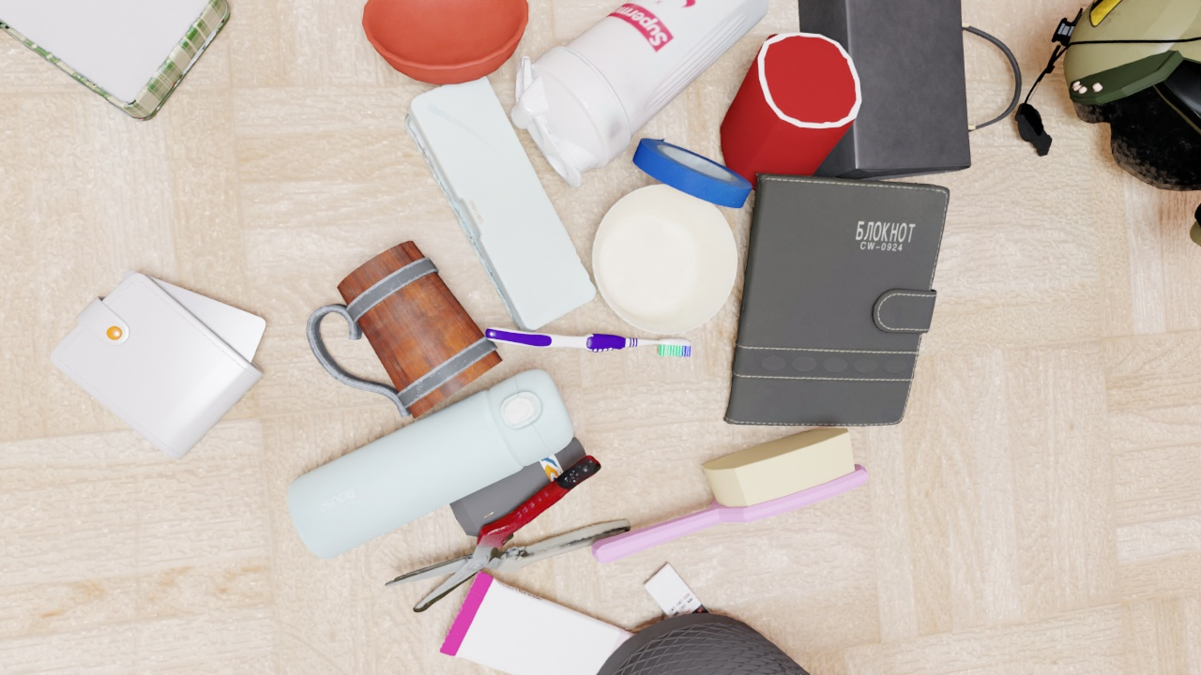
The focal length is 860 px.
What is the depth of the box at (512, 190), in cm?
66.8
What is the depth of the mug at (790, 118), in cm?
68.3
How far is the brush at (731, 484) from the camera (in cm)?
68.3
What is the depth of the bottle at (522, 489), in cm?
66.9
